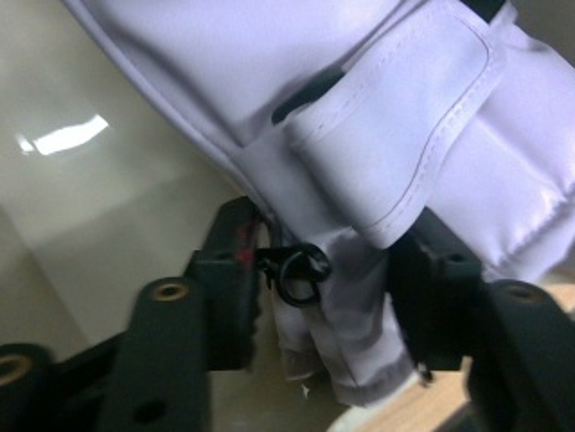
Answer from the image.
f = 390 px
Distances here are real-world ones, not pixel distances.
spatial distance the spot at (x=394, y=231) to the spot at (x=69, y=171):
12.0 centimetres
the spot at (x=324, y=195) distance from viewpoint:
8.4 centimetres
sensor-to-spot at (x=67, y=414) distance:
5.9 centimetres
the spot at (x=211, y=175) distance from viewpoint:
15.6 centimetres
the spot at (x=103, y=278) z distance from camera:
14.3 centimetres
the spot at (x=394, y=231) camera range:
8.1 centimetres
